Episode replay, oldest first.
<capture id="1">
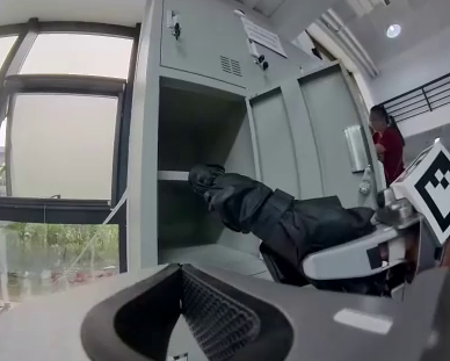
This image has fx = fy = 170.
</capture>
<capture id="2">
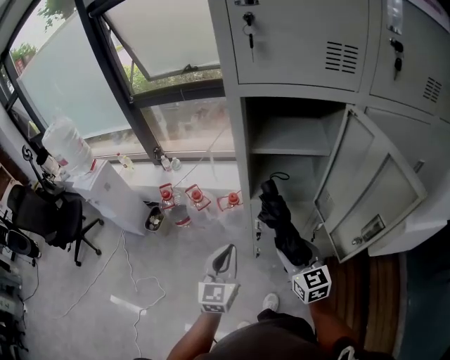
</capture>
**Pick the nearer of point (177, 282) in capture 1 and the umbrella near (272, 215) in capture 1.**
Point (177, 282) in capture 1.

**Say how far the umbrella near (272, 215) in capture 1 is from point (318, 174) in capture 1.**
8.4 in.

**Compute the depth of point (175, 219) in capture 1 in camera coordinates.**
28.3 in.

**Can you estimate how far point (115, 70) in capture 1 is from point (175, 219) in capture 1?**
47.5 in.

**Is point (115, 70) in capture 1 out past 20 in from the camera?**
Yes.

